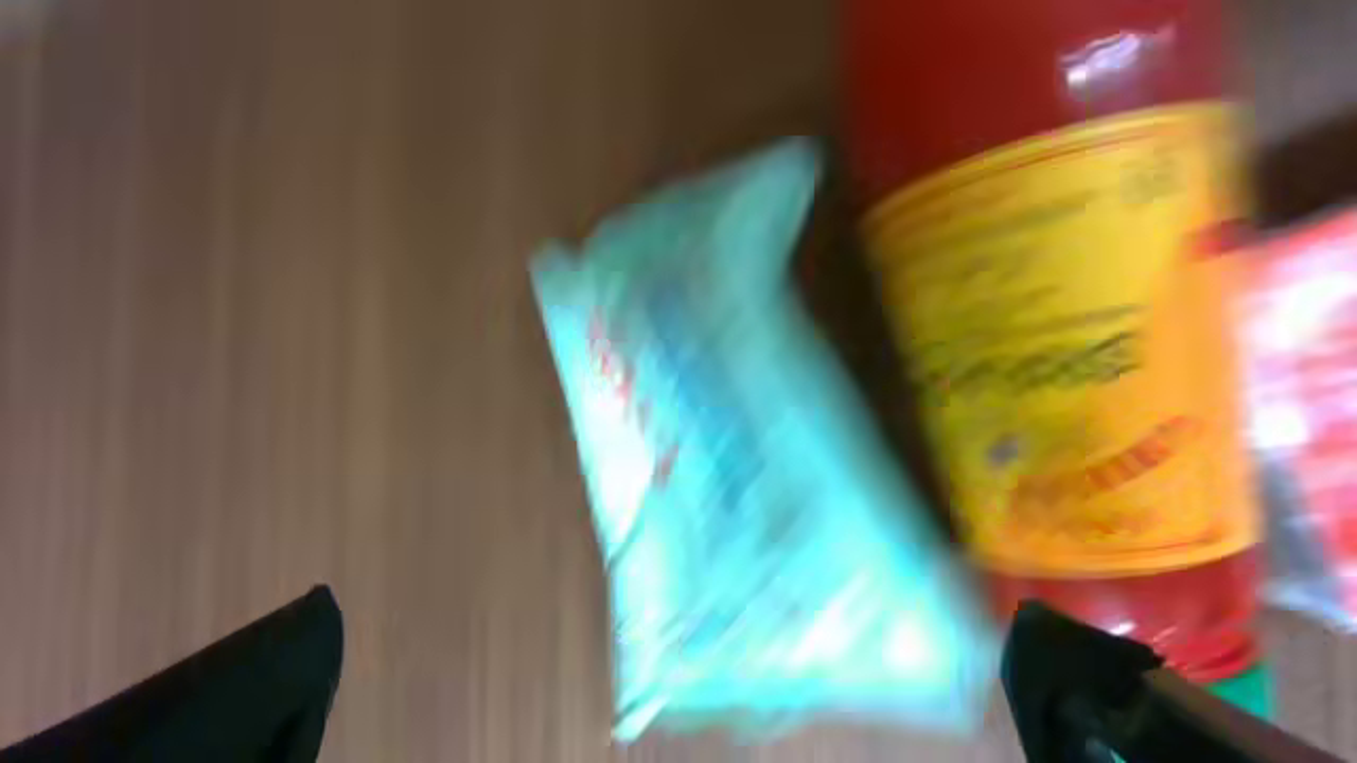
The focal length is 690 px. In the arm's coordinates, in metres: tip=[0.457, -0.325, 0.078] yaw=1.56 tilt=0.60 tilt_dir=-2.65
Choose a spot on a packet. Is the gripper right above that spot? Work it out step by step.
Packet: pixel (794, 607)
Spot straight below the gripper: (750, 566)
Offset right in the image ≈ 0.009 m
Offset up in the image ≈ -0.008 m
Image right, in the arm's axes = (cos(yaw), sin(yaw)) = (cos(1.56), sin(1.56)) = (0.011, 1.000)
Image up, in the arm's axes = (-sin(yaw), cos(yaw)) = (-1.000, 0.011)
Move = offset right × image right + offset up × image up = 0.009 × (0.011, 1.000) + (-0.008) × (-1.000, 0.011) = (0.008, 0.009) m
Goal = tip + move = (0.457, -0.325) + (0.008, 0.009) = (0.465, -0.316) m
Distance to move = √(0.008² + 0.009²) = 0.012 m
Lined up (within 0.02 m)? 0.012 < 0.02, so yes
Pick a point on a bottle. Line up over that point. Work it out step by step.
Bottle: pixel (1044, 157)
Spot straight below the gripper: (750, 566)
Offset right in the image ≈ 0.055 m
Offset up in the image ≈ 0.074 m
Image right, in the arm's axes = (cos(yaw), sin(yaw)) = (cos(1.56), sin(1.56)) = (0.011, 1.000)
Image up, in the arm's axes = (-sin(yaw), cos(yaw)) = (-1.000, 0.011)
Move = offset right × image right + offset up × image up = 0.055 × (0.011, 1.000) + 0.074 × (-1.000, 0.011) = (-0.073, 0.056) m
Goal = tip + move = (0.457, -0.325) + (-0.073, 0.056) = (0.384, -0.269) m
Distance to move = √((-0.073)² + 0.056²) = 0.092 m
Lined up before the move (within 0.02 m)? 0.092 ≥ 0.02, so no
